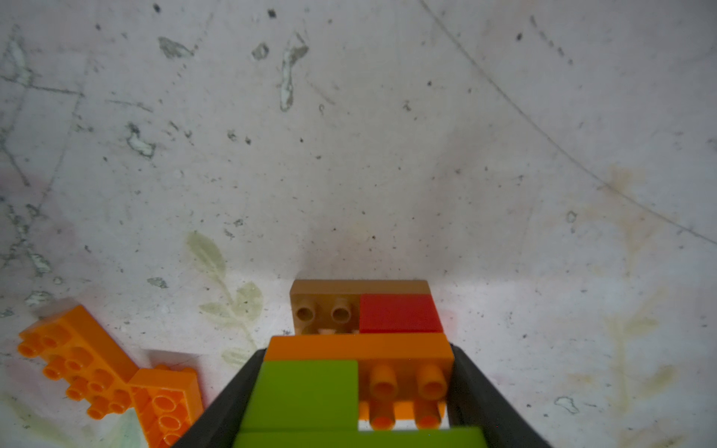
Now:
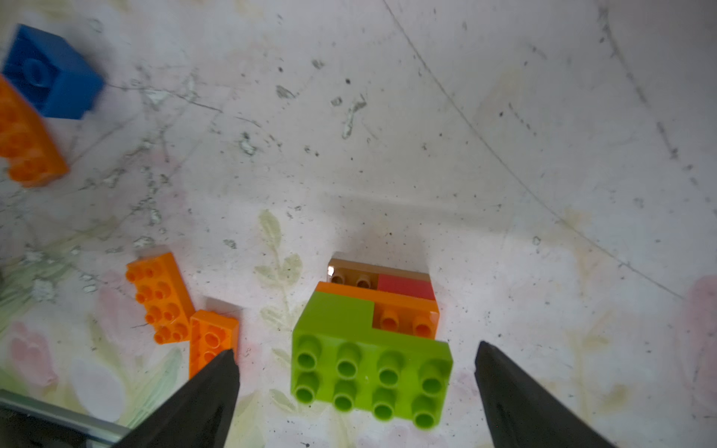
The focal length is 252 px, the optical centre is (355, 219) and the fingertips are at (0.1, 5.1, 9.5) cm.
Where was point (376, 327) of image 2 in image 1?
[365, 399]
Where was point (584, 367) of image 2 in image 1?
[625, 354]
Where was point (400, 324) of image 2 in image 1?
[400, 385]
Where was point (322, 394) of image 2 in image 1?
out of view
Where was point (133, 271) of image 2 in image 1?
[29, 343]
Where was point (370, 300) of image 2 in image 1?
[351, 359]
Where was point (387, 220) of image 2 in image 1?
[367, 220]
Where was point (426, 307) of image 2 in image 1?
[434, 351]
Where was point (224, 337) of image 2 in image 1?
[180, 396]
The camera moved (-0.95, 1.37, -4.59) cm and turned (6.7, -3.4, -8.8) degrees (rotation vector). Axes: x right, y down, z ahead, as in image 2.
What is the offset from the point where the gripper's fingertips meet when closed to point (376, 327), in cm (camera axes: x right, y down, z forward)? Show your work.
In image 1: (365, 399)
Lens distortion: small
Corrected for the turn = (365, 399) rotated by (-6.7, 3.4, 8.8) degrees = (349, 448)
Shift in y = 448 − 327 = 121 px
Pixels from centre = 448 − 219 = 229 px
Depth = (focal length × move down − pixels from centre × move ahead) ÷ shift = (252 × 1.37 − 229 × (-4.59)) ÷ 121 = (345.24 − (-1051.11)) ÷ 121 = 1396.35 ÷ 121 = 11.5 cm
Right of the camera ≈ 1.0 cm
Down from the camera ≈ 4.7 cm
Offset = (right, down, depth) − fingertips = (1.0, 4.7, 11.5) − (0.1, 5.1, 9.5) = (0.9, -0.4, 2.0) cm
Would closing now pinch that exact spot? no
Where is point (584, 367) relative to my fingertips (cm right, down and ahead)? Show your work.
In image 1: (625, 354)
Lens distortion: small
Corrected for the turn = (625, 354) rotated by (-6.7, 3.4, 8.8) degrees = (655, 456)
Shift in y = 456 − 367 = 89 px
Pixels from centre = 456 − 219 = 237 px
Depth = (focal length × move down − pixels from centre × move ahead) ÷ shift = (252 × 1.37 − 237 × (-4.59)) ÷ 89 = (345.24 − (-1087.83)) ÷ 89 = 1433.07 ÷ 89 = 16.1 cm
Right of the camera ≈ 14.7 cm
Down from the camera ≈ 8.9 cm
Offset = (right, down, depth) − fingertips = (14.7, 8.9, 16.1) − (0.1, 5.1, 9.5) = (14.6, 3.8, 6.6) cm
Would closing now pinch that exact spot? no
